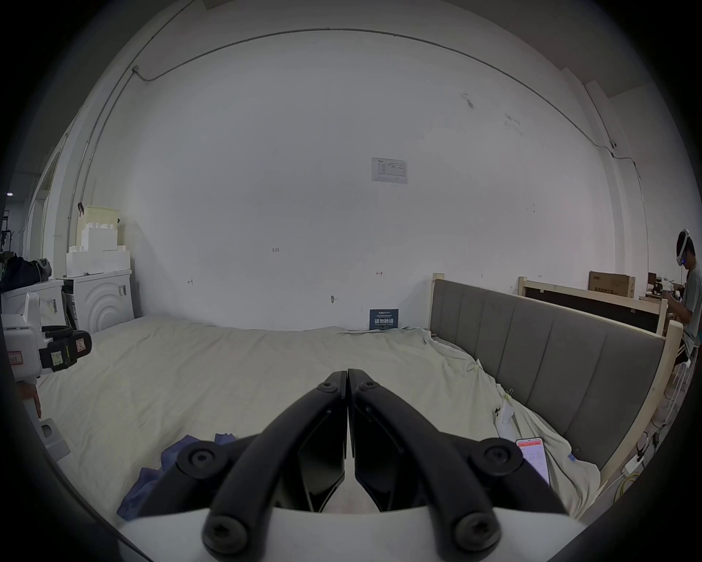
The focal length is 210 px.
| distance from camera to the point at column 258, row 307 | 117 cm |
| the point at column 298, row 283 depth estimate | 117 cm |
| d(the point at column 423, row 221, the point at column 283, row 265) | 88 cm |
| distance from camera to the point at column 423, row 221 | 118 cm |
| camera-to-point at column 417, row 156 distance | 113 cm |
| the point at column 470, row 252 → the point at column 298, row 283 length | 111 cm |
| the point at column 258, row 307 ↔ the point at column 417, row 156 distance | 137 cm |
